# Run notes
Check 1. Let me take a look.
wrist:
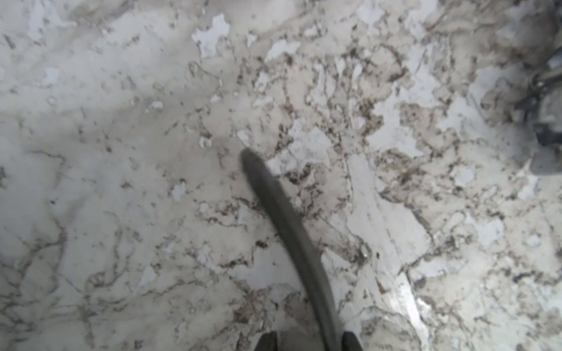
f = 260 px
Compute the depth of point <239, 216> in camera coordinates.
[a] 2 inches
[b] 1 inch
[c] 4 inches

c

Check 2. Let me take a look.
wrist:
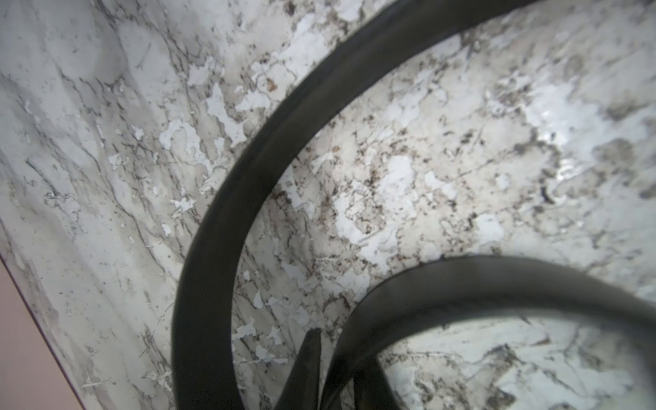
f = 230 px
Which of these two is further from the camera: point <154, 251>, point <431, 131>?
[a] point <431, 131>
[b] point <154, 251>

b

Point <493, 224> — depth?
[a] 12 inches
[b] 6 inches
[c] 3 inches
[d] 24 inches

c

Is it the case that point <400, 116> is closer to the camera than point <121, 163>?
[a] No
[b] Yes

b

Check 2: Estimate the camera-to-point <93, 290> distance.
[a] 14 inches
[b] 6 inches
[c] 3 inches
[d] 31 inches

b

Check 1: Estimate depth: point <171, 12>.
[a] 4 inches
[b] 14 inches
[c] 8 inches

a

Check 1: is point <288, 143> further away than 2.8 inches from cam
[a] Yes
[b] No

a

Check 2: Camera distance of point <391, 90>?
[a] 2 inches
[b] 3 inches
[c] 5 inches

b

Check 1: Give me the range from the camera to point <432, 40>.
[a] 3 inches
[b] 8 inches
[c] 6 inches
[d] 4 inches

d

